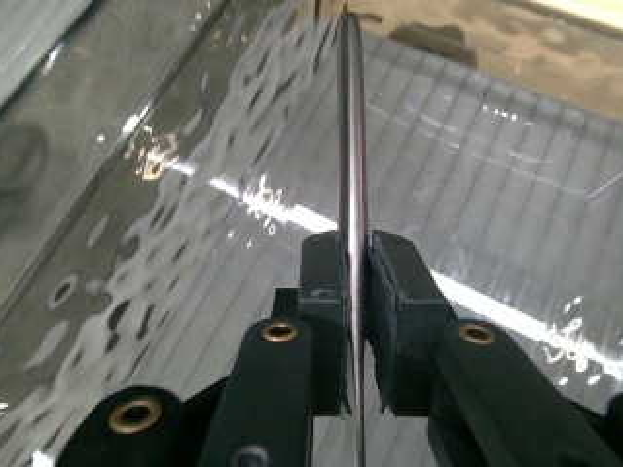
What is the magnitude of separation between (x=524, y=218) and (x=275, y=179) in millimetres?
97

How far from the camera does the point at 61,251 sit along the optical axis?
0.13 m

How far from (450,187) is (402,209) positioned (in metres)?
0.02

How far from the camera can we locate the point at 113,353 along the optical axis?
149 mm

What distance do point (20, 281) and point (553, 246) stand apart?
0.18 meters

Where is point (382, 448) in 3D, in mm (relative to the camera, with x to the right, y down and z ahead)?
(23, 69, 135)

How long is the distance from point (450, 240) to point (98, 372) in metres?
0.14

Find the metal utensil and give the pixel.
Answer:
(351,137)

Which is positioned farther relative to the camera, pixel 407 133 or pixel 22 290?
pixel 407 133

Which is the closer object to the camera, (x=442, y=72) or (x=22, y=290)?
(x=22, y=290)

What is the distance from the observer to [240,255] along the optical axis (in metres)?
0.16

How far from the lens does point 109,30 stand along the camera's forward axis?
113 millimetres

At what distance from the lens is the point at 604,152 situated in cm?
16.7

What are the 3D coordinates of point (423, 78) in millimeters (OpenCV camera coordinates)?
(48, -67, 182)

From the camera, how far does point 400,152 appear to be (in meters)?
0.17

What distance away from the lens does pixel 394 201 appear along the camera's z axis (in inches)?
6.52

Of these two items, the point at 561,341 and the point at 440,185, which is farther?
the point at 440,185

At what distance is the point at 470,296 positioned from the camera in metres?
0.15
